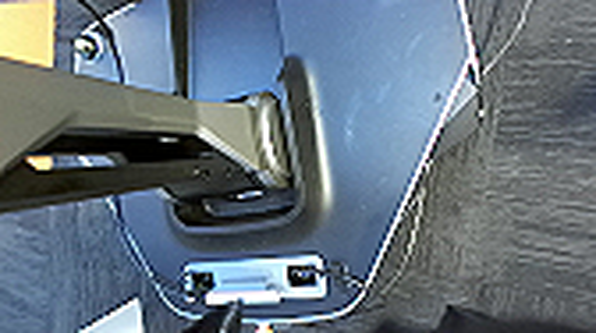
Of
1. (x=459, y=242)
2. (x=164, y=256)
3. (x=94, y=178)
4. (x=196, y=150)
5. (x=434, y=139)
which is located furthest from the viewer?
(x=459, y=242)

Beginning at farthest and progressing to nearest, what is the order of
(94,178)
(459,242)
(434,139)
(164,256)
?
(459,242)
(164,256)
(434,139)
(94,178)

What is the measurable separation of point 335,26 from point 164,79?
289 millimetres

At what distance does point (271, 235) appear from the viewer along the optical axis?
0.424 m

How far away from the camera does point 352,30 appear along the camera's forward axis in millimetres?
407

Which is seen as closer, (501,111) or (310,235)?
(310,235)

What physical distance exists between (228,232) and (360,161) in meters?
0.203

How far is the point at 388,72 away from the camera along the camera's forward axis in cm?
38.7

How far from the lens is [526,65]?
0.562 metres

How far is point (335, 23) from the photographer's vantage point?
416mm

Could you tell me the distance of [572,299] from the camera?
55.8 cm

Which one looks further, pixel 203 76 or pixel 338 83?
pixel 203 76

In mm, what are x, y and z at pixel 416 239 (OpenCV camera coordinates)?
(265, 146, 644)

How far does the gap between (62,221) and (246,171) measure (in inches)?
37.90

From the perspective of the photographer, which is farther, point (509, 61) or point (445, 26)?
point (509, 61)

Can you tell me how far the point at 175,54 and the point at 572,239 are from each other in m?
0.768

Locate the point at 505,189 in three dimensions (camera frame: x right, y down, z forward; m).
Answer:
(0.408, 0.038, 0.582)

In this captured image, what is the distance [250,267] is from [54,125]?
323 millimetres

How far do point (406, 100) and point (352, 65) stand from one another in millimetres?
83

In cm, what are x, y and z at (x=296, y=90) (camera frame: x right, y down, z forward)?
(0.9, -10.7, 41.8)

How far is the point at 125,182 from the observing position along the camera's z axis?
216 millimetres

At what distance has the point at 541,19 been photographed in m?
0.555

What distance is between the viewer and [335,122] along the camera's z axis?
1.334ft
